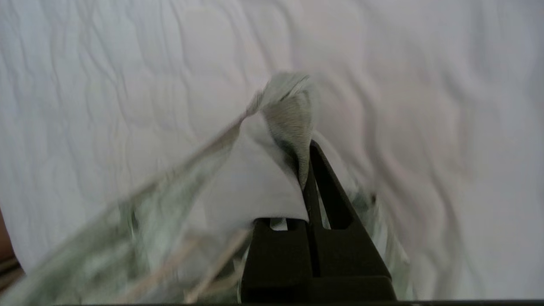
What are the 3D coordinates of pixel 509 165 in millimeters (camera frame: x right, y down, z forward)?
(142, 8, 162)

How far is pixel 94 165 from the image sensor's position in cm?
37.6

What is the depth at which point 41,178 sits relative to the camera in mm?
446

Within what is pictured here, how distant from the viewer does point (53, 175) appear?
0.427 meters

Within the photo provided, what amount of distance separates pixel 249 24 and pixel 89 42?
0.712 feet

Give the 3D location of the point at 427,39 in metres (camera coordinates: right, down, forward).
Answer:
(0.097, -0.070, 0.170)

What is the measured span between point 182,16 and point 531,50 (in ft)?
0.887

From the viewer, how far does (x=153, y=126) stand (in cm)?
31.6

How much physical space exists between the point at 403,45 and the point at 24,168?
0.584 metres

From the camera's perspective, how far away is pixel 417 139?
0.192m

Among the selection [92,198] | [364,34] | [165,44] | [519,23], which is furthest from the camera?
[92,198]

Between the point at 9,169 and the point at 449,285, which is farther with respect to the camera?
the point at 9,169

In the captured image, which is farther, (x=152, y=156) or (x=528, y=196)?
(x=152, y=156)

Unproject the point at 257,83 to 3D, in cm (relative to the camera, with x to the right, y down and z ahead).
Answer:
(-1.3, -6.2, 24.9)

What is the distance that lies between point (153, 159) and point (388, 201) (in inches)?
10.21

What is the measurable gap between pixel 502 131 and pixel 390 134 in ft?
0.210

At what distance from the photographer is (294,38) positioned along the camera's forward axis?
0.221m

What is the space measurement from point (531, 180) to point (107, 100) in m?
0.404

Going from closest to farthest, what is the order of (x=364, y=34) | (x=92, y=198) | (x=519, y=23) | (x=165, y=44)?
1. (x=519, y=23)
2. (x=364, y=34)
3. (x=165, y=44)
4. (x=92, y=198)

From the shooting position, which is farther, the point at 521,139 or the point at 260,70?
the point at 260,70

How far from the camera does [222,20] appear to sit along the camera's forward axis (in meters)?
0.249

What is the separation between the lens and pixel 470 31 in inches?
6.16

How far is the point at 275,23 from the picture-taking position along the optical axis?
22.6 cm
